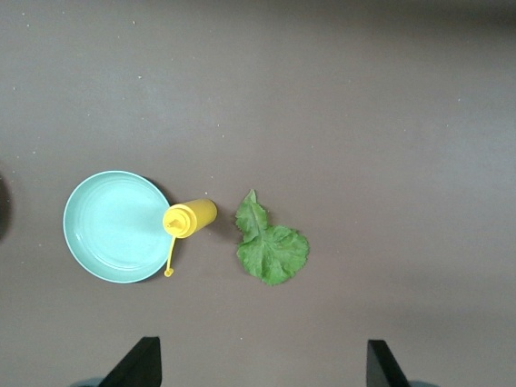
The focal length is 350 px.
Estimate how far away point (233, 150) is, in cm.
61.1
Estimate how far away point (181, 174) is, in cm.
61.9
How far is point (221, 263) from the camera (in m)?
0.640
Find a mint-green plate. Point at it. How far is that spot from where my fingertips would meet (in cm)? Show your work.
Where the fingertips would meet: at (267, 347), depth ~ 16.4 cm
Mint-green plate: at (115, 235), depth ~ 63.0 cm
Forward = object depth - fingertip depth = 63.0 - 16.4 = 46.6 cm
Right of the fingertips ~ -30.3 cm
Down from the fingertips ~ -3.0 cm
Straight-line distance = sqrt(forward**2 + right**2 + down**2) = sqrt(46.6**2 + (-30.3)**2 + (-3.0)**2) = 55.7 cm
